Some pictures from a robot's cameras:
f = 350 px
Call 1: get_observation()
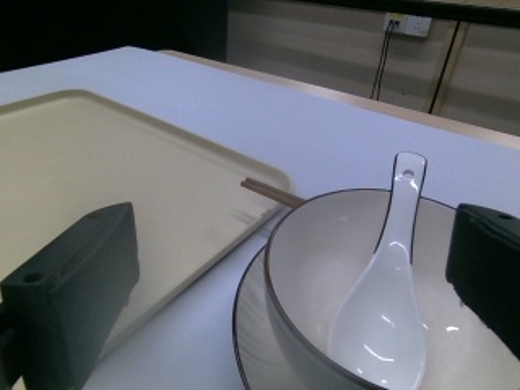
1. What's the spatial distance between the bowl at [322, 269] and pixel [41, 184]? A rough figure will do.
around 10 in
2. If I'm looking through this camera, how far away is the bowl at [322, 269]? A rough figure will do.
around 7 in
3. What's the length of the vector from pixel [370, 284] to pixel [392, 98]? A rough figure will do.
around 59 in
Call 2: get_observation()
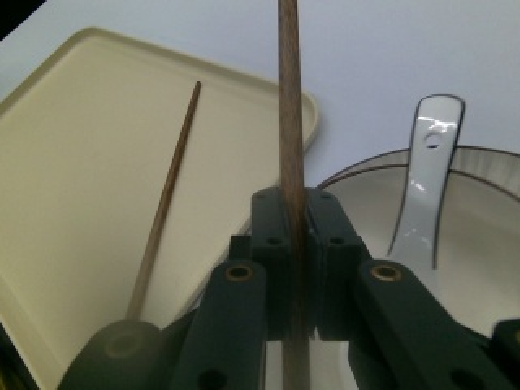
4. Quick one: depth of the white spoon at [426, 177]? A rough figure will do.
around 5 in
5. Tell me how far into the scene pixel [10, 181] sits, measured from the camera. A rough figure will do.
around 14 in
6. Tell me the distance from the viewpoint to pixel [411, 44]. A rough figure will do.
around 11 in
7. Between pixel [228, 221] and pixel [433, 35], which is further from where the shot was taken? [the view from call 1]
pixel [433, 35]
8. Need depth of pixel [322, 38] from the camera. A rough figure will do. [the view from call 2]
around 12 in
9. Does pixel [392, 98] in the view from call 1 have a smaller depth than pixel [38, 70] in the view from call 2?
no
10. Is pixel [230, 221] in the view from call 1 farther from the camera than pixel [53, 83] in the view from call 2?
no
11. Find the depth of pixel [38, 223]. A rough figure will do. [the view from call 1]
around 11 in
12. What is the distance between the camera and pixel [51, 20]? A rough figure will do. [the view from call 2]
around 21 in
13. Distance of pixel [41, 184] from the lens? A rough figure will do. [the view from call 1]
around 12 in
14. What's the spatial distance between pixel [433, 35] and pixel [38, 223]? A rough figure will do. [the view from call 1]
around 58 in
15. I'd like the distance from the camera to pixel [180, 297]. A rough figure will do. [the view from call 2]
around 9 in
